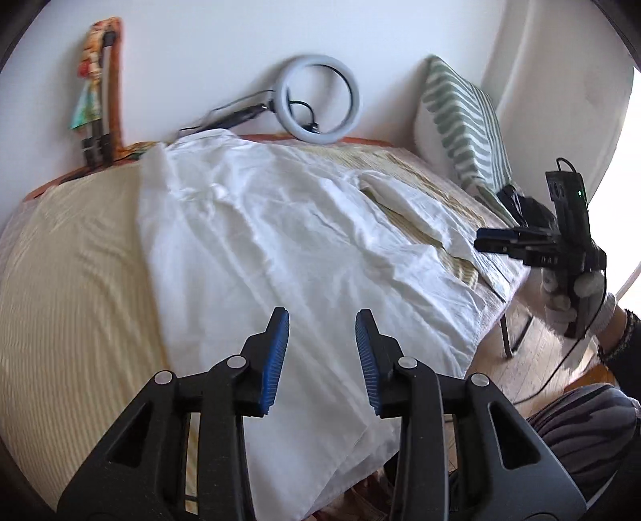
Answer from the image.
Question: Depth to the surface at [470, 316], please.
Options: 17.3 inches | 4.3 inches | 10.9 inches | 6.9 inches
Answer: 10.9 inches

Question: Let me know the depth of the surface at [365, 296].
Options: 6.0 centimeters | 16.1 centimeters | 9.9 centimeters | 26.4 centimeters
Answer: 26.4 centimeters

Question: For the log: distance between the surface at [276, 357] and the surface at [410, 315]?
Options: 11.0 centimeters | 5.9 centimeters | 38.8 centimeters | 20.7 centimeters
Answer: 20.7 centimeters

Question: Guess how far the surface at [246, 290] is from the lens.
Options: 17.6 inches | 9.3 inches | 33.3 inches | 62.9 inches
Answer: 9.3 inches

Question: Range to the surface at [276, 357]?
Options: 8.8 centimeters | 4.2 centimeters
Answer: 8.8 centimeters

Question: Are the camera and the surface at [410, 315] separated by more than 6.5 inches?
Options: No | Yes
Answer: Yes

